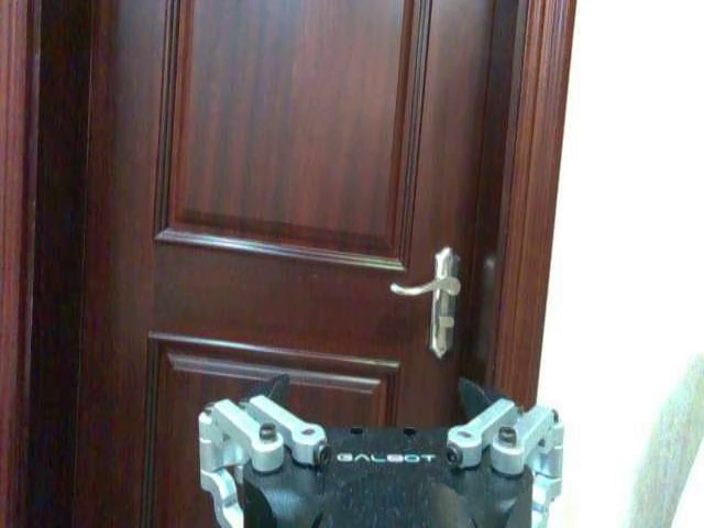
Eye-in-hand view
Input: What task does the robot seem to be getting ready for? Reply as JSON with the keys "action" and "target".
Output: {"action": "open", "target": "door"}
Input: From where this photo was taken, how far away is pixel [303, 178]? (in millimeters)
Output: 626
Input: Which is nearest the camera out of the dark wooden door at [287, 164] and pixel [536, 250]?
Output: pixel [536, 250]
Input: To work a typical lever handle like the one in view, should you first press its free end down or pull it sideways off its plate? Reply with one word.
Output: Down
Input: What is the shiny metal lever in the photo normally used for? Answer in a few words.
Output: Opening and closing the door
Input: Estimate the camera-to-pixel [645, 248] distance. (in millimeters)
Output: 561
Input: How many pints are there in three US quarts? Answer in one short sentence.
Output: There are six pints in three US quarts.
